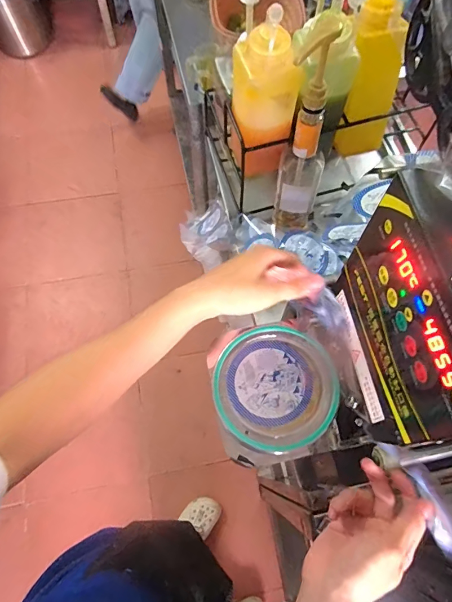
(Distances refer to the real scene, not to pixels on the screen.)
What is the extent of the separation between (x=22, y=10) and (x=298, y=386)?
2.501 meters

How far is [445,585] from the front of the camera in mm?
430

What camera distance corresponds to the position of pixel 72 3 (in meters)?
2.165

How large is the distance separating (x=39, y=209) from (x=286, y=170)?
1.364 metres

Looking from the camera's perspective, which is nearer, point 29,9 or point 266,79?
point 266,79

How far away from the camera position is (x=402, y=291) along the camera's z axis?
0.297 metres

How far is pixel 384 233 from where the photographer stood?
0.310 meters

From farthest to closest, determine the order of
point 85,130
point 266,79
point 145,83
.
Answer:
point 85,130, point 145,83, point 266,79

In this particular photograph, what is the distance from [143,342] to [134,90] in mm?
1710

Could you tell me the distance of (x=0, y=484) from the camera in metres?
0.316

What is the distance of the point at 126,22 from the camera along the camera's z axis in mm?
2136

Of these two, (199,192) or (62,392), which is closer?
(62,392)

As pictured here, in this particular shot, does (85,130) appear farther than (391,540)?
Yes

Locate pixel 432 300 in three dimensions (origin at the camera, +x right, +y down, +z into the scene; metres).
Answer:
(0.141, 0.000, 0.259)

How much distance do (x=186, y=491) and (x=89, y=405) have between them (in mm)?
1111

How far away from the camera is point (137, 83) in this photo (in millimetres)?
1732

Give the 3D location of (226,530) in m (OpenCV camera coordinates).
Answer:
(0.004, 0.745, 1.236)

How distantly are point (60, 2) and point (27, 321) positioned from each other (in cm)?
175.0

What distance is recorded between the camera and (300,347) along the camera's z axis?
46.1cm

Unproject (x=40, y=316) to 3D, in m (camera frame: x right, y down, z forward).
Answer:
(-0.720, 0.064, 1.548)

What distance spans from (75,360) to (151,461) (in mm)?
1134

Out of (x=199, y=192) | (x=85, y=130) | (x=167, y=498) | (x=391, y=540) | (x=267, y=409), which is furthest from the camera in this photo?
(x=85, y=130)

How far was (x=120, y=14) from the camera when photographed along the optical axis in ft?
6.857
